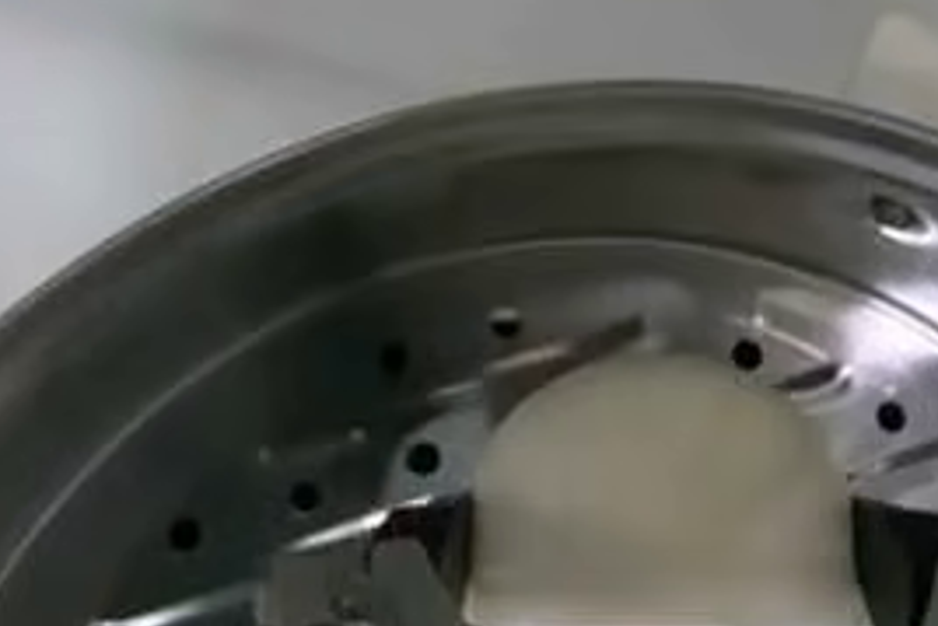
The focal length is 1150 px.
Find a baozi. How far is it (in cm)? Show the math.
Location: (659, 487)
Endpoints: (474, 489), (848, 489)
Span in pixels = 848 − 474 = 374 px
Actual span ≈ 7.7 cm
Depth = focal length × actual span / span in pixels = 1150 × 7.7 / 374 = 23.7 cm
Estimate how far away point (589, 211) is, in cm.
23.5
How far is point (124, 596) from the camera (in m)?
0.224
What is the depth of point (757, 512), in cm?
23.0
